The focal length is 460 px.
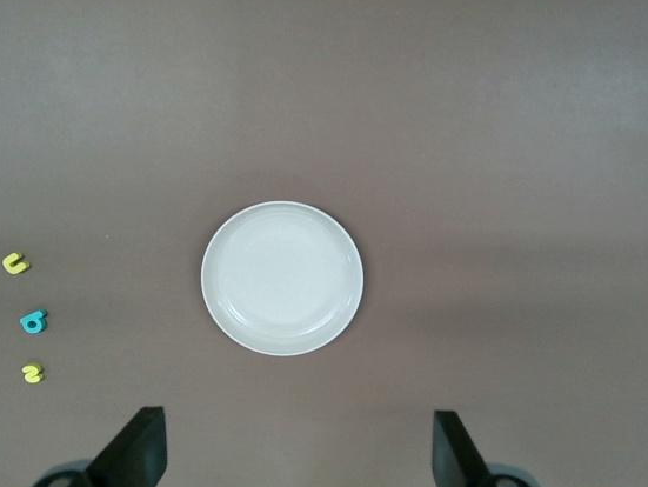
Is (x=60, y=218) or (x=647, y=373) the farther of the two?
(x=647, y=373)

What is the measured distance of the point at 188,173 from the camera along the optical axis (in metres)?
0.557

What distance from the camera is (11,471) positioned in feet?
2.101

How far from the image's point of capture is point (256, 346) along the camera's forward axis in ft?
1.920

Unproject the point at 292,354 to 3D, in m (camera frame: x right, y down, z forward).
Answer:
(-0.041, 0.144, 0.587)

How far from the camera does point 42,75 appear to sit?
533 mm

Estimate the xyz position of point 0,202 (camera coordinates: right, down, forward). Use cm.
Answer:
(-39.7, -5.0, 56.3)

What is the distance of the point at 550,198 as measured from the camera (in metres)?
0.565

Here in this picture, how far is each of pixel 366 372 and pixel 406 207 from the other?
0.750ft

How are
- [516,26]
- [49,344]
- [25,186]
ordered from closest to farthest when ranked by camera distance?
[516,26]
[25,186]
[49,344]

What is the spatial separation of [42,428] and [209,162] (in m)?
0.442

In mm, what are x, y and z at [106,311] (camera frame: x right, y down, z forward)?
(-283, 88, 594)

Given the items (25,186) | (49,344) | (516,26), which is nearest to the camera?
(516,26)

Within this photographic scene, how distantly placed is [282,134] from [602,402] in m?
0.570

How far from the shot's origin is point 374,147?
1.812 ft

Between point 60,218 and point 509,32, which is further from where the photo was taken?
point 60,218

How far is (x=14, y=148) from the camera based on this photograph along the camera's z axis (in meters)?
0.550

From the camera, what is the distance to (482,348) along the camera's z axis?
60.5cm

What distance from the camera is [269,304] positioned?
58.9cm

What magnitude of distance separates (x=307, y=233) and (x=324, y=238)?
21 millimetres

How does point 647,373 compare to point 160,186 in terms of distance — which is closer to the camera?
point 160,186

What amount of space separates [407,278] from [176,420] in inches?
14.69

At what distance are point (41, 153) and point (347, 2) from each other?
1.319 feet
